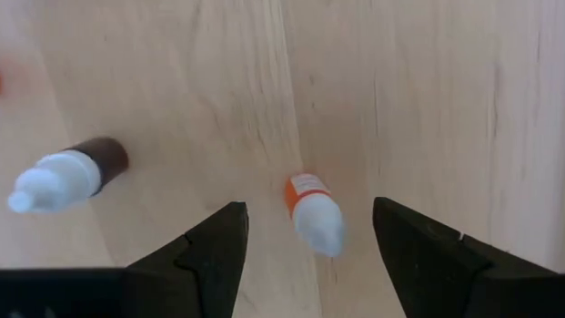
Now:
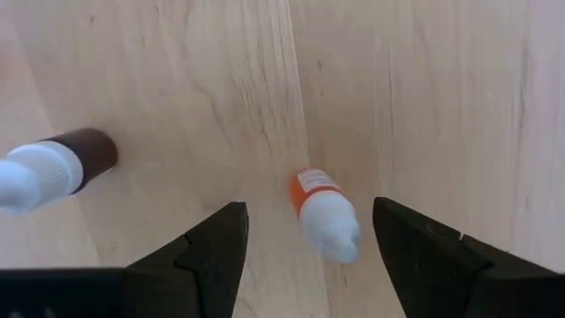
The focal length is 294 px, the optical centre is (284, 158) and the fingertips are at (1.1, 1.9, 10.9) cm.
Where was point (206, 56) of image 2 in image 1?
[208, 69]
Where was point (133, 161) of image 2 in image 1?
[142, 166]
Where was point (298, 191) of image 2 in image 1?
[291, 194]
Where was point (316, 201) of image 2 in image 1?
[307, 203]
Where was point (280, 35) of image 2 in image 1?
[275, 50]
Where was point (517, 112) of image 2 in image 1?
[491, 119]
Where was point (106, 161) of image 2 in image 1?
[119, 167]
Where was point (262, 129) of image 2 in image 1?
[259, 137]
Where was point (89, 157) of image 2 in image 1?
[105, 163]
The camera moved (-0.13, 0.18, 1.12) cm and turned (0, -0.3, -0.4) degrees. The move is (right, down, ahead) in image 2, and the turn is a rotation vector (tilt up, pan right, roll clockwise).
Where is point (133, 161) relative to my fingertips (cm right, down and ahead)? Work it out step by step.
Same point in image 1: (142, 166)
Lens distortion: small
Corrected for the turn = (142, 166) rotated by (0, 0.3, 0.4) degrees = (144, 165)
Disparity in x = 144 - 133 = 11 px
Pixels from centre = 144 - 284 = -140 px
Depth = (focal length * move right - pixels from centre * move ahead) / disparity = (294 * (-0.13) - (-140) * 1.12) / 11 = (-38.22 - (-156.8)) / 11 = 118.58 / 11 = 10.8 cm
Right of the camera = (x - centre x) * depth / focal length = (133 - 284) * 10.8 / 294 = -5.5 cm
Down from the camera = (y - centre y) * depth / focal length = (161 - 158) * 10.8 / 294 = 0.1 cm
From the fingertips = (right, down, depth) - fingertips = (-5.5, 0.1, 10.8) - (1.1, 1.9, 10.9) = (-6.6, -1.8, -0.1) cm
Between the fingers? no
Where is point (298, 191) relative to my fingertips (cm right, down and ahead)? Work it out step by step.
Same point in image 1: (291, 194)
Lens distortion: small
Corrected for the turn = (291, 194) rotated by (0, 0.3, 0.4) degrees = (292, 194)
Disparity in x = 292 - 298 = -6 px, too small to triangulate
Depth: about 10.2 cm
Right of the camera = (x - centre x) * depth / focal length = (298 - 284) * 10.2 / 294 = 0.5 cm
Down from the camera = (y - centre y) * depth / focal length = (191 - 158) * 10.2 / 294 = 1.1 cm
From the fingertips = (right, down, depth) - fingertips = (0.5, 1.1, 10.2) - (1.1, 1.9, 10.9) = (-0.6, -0.8, -0.7) cm
Between the fingers? yes
